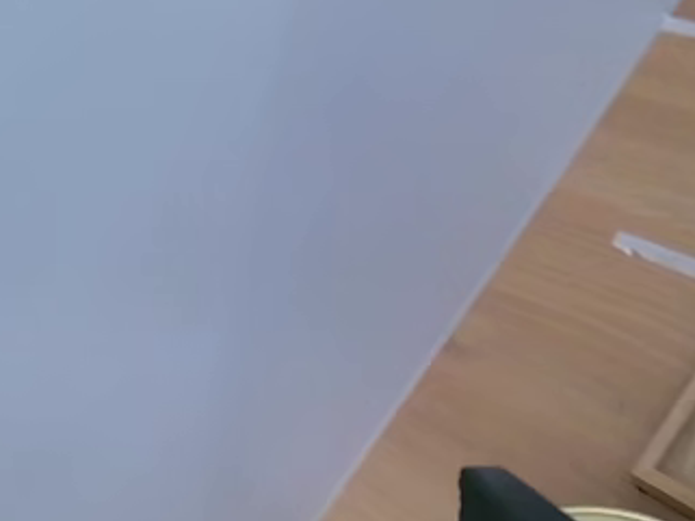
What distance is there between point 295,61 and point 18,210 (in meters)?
0.139

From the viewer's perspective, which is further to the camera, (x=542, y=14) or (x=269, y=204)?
(x=542, y=14)

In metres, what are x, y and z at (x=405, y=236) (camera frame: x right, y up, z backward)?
(0.034, 0.014, -0.502)

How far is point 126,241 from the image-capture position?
1.095 ft

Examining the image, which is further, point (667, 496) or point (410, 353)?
point (410, 353)

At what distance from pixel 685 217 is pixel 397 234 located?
0.527 ft

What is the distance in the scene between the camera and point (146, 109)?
31.5 cm

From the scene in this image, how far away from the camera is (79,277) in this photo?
323mm

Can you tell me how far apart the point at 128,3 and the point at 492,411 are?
29.3 cm

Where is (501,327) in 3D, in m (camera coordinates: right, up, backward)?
(0.088, -0.039, -0.489)

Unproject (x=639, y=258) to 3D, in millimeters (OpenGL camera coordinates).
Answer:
(163, 1, -477)

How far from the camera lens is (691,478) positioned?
0.406 m

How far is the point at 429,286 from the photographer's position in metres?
0.543

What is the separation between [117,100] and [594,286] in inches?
11.52

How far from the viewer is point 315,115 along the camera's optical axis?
393 mm

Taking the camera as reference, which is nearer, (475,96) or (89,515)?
(89,515)

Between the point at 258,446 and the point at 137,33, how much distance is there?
0.843 feet

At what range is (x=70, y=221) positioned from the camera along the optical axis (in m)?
0.308

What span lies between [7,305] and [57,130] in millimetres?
67

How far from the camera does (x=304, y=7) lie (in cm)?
35.8

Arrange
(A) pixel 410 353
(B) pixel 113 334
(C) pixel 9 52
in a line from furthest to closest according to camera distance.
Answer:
1. (A) pixel 410 353
2. (B) pixel 113 334
3. (C) pixel 9 52

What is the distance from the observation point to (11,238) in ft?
0.955

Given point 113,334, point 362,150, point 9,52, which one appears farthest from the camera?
point 362,150
